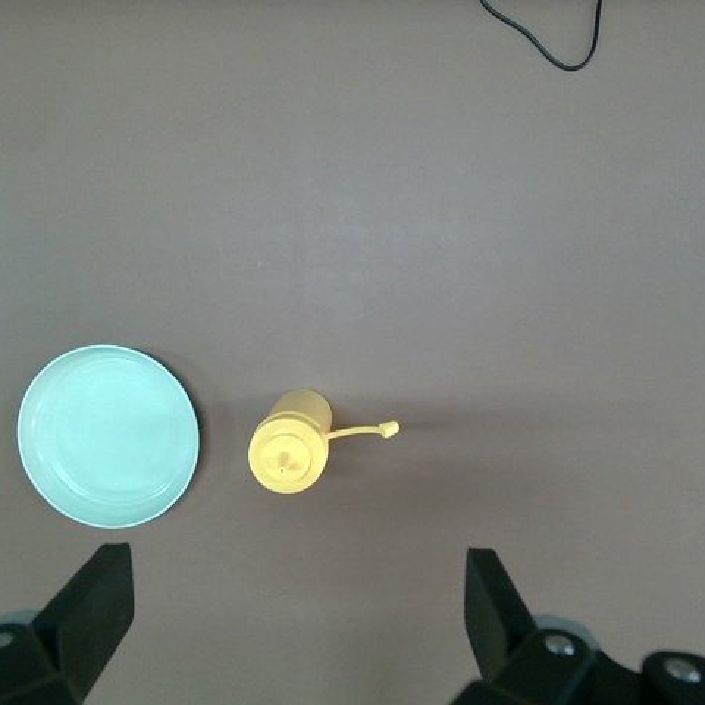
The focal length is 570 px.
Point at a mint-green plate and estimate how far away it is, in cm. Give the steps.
Position in the image: (107, 422)
Endpoints: (108, 345), (108, 528)
Size in pixels = 528 - 345 = 183 px
Actual size ≈ 19.8 cm
Distance = focal length * actual size / size in pixels = 570 * 19.8 / 183 = 61.7 cm
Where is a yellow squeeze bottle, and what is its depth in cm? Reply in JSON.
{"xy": [290, 439], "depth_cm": 43.9}
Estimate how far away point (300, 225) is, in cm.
59.5
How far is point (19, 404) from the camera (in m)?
0.629
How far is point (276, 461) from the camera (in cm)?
43.9
